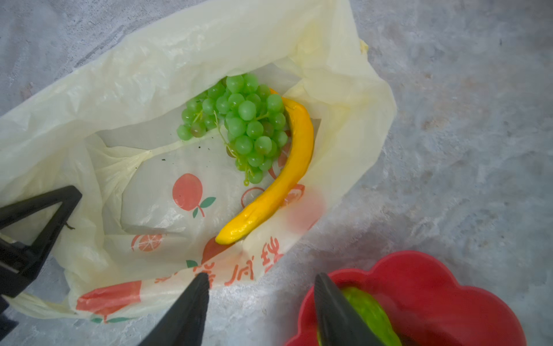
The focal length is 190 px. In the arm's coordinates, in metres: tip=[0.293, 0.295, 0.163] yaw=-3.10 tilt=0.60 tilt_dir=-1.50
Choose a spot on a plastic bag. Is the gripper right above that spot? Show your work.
Plastic bag: pixel (160, 226)
Spot straight below the gripper: (267, 246)
Offset right in the picture ≈ -0.134 m
Offset up in the picture ≈ 0.009 m
Picture right, in the arm's axes = (cos(yaw), sin(yaw)) = (cos(-3.10), sin(-3.10)) = (-0.999, -0.042)
Picture up, in the arm's axes = (-sin(yaw), cos(yaw)) = (0.042, -0.999)
Move = offset right × picture right + offset up × picture up = -0.134 × (-0.999, -0.042) + 0.009 × (0.042, -0.999) = (0.134, -0.003) m
Goal = tip + move = (0.293, 0.295) + (0.134, -0.003) = (0.427, 0.292) m
Distance to move = √(0.134² + (-0.003)²) = 0.134 m
Lined up (within 0.02 m)? 0.134 ≥ 0.02, so no
